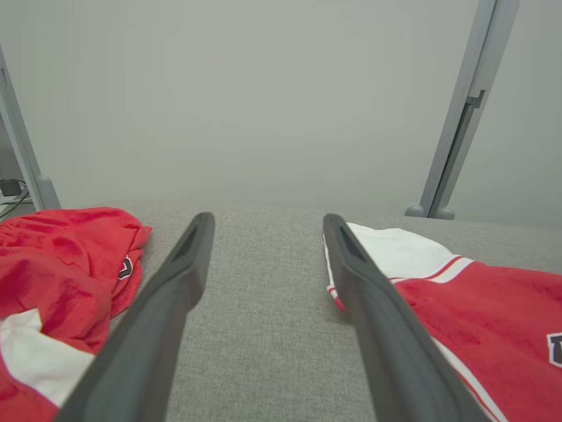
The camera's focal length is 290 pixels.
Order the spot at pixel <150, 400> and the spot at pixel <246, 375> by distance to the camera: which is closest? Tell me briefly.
Pretty sure it's the spot at pixel <150, 400>.

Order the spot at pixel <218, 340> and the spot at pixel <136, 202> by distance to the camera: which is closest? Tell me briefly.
Pretty sure it's the spot at pixel <218, 340>.

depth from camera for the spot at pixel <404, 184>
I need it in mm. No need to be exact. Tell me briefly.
Roughly 652mm.

